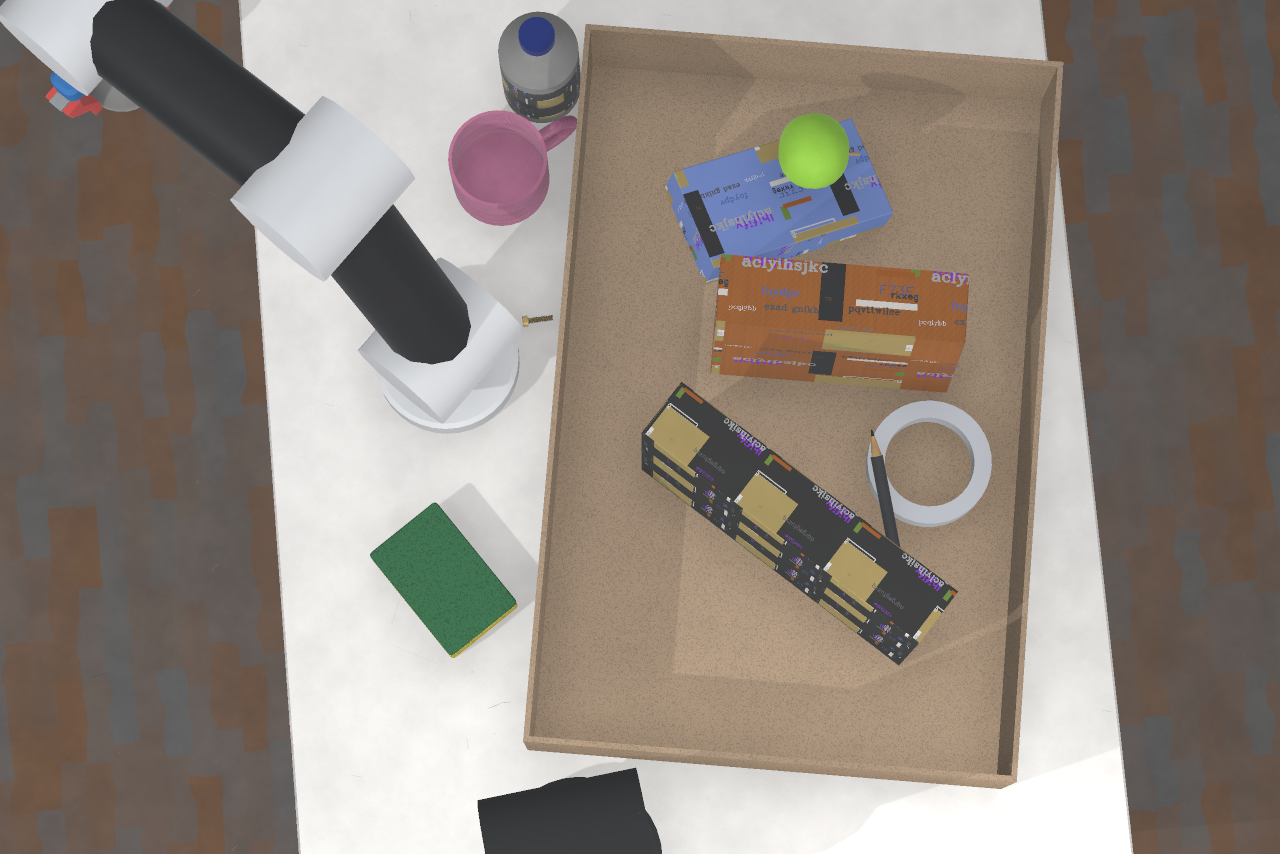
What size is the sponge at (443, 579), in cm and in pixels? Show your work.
True size: about 11.2 cm
Edge pixels: (402, 528), (485, 631)
Size in pixels = sqrt((485 - 402)^2 + (631 - 528)^2) = 132 px
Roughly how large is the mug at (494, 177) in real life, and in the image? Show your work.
True size: about 9.5 cm
Edge pixels: (476, 218), (521, 116)
Size in pixels = sqrt((521 - 476)^2 + (218 - 116)^2) = 111 px
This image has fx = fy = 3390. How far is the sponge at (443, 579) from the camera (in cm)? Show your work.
Depth = focal length * true size / size in pixels = 3390 * 11.2 / 132 = 287.6 cm
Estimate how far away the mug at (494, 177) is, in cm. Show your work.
Depth = focal length * true size / size in pixels = 3390 * 9.5 / 111 = 290.1 cm
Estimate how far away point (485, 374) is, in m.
2.798
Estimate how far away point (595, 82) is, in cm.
294.7
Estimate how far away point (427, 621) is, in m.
2.845
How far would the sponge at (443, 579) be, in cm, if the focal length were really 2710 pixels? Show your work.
Depth = focal length * true size / size in pixels = 2710 * 11.2 / 132 = 229.9 cm
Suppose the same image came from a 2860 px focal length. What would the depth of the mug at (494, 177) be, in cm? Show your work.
Depth = focal length * true size / size in pixels = 2860 * 9.5 / 111 = 244.8 cm
